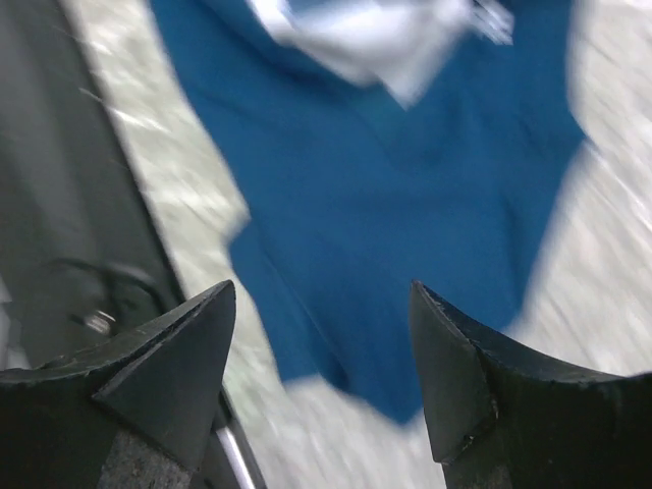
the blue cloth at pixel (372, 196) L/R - Right
